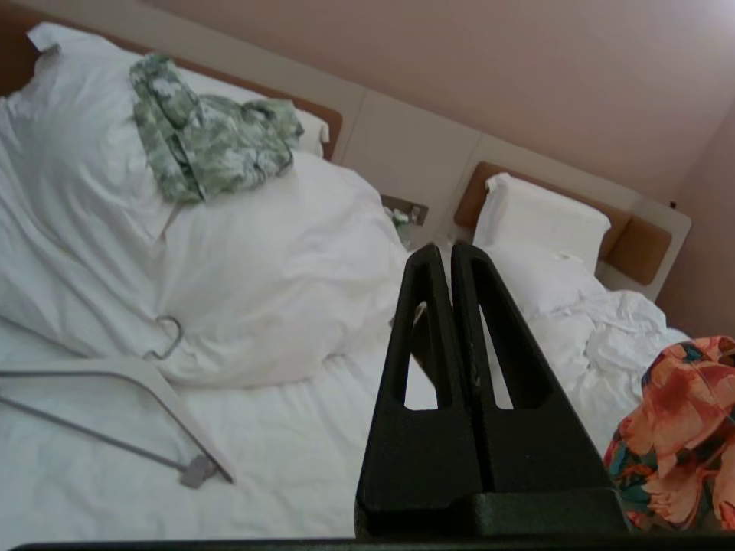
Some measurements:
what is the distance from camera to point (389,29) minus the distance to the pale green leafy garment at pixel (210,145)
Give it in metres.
0.83m
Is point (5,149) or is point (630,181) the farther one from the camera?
point (630,181)
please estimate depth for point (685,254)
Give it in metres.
2.61m
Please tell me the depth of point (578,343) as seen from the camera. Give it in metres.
1.52m
